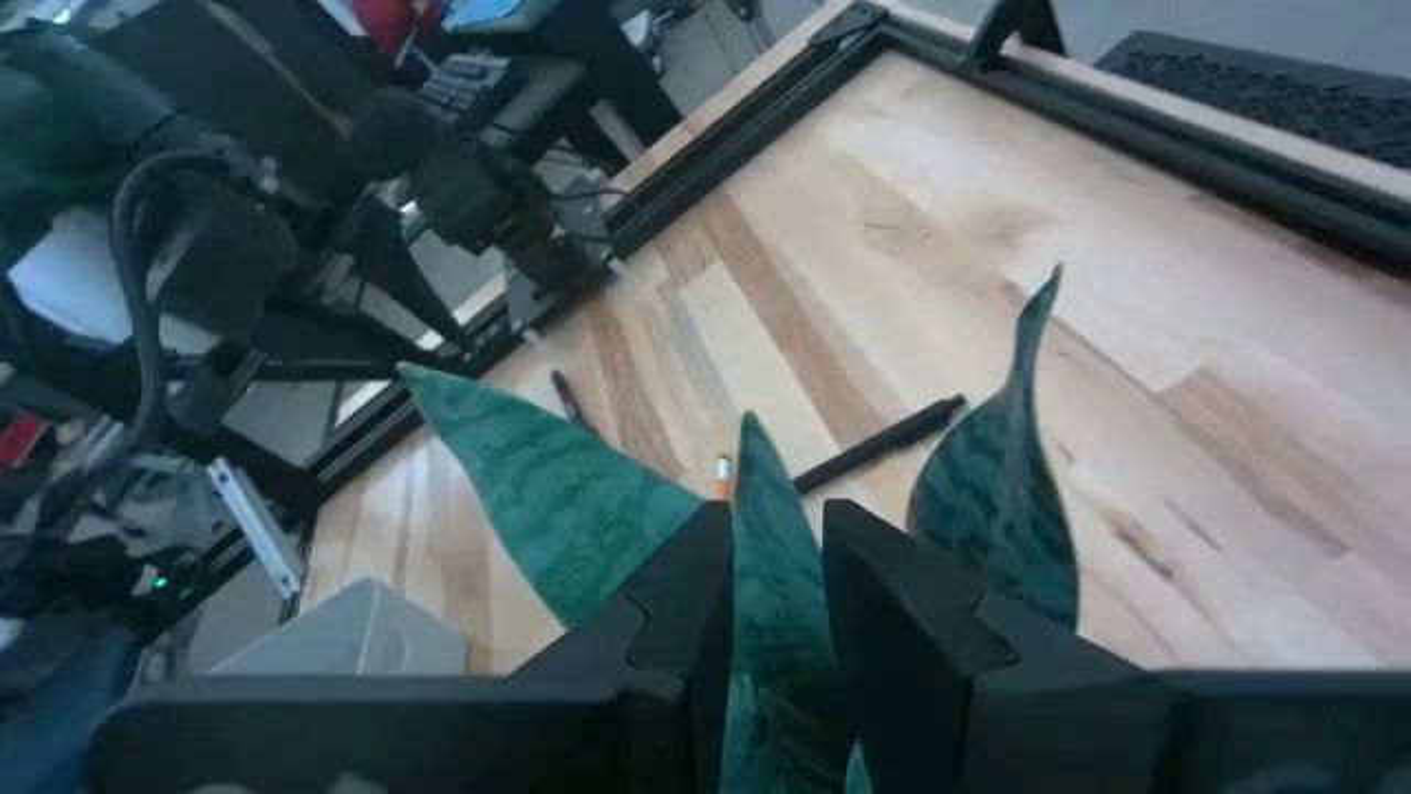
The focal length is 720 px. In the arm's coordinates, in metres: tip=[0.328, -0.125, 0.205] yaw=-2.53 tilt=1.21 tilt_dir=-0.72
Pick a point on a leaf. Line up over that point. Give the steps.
Leaf: pixel (585, 510)
Where the gripper would land: below the picture
Error right in the picture ≈ -0.058 m
Error up in the picture ≈ 0.036 m
Picture right, in the arm's axes = (cos(yaw), sin(yaw)) = (cos(-2.53), sin(-2.53)) = (-0.819, -0.574)
Picture up, in the arm's axes = (-sin(yaw), cos(yaw)) = (0.574, -0.819)
Move = error right · picture right + error up · picture up = -0.058 · (-0.819, -0.574) + 0.036 · (0.574, -0.819) = (0.068, 0.004) m
Target = tip + move = (0.328, -0.125) + (0.068, 0.004) = (0.396, -0.121) m
Length of the move = √(0.068² + 0.004²) = 0.068 m
Lined up before moving (within 0.02 m)? 0.068 ≥ 0.02, so no
